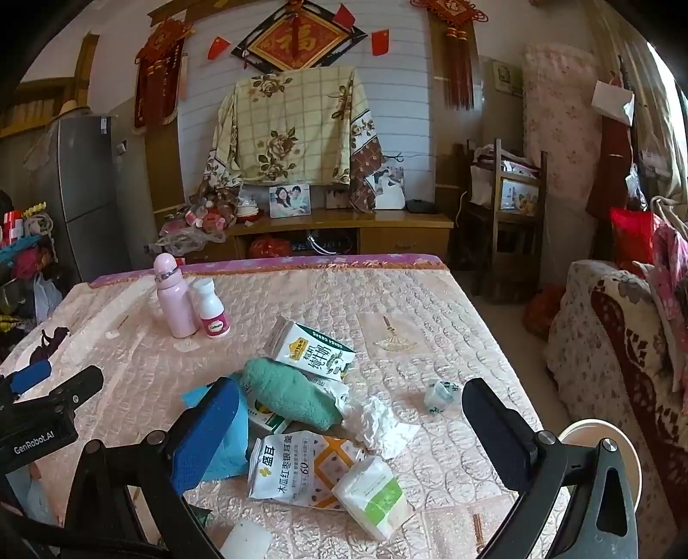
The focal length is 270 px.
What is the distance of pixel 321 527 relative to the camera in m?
0.186

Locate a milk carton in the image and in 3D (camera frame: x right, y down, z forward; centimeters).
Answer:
[312, 348], at (-3.9, 5.0, 30.3)

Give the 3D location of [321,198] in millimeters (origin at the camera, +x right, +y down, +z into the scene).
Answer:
(-158, -680, 1580)

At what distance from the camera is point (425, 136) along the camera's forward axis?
4.538 ft

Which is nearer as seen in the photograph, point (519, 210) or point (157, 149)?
point (519, 210)

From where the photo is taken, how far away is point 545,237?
118.4cm

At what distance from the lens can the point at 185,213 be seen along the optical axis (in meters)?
1.356

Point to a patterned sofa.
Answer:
(623, 344)

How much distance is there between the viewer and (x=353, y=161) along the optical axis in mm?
1278

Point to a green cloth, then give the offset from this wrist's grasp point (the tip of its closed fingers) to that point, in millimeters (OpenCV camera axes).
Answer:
[292,397], offset (-58, 59, 133)

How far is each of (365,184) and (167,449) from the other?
153.9 centimetres

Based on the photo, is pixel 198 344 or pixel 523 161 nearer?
pixel 198 344

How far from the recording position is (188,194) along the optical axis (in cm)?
149.8

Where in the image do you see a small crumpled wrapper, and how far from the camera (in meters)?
(438,394), 0.298 meters

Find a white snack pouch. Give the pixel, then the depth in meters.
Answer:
(301, 468), 0.227 meters

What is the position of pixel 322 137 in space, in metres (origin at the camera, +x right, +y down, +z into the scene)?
(-0.138, -0.959, 1.293)

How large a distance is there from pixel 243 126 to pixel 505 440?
5.703 feet

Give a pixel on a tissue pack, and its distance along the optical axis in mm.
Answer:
(374, 495), 187 mm

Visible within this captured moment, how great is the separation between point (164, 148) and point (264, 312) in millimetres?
1771

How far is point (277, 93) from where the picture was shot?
3.718ft

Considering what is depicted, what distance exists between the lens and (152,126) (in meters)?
1.190

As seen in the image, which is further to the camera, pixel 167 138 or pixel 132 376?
pixel 167 138

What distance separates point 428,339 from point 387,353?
82 millimetres
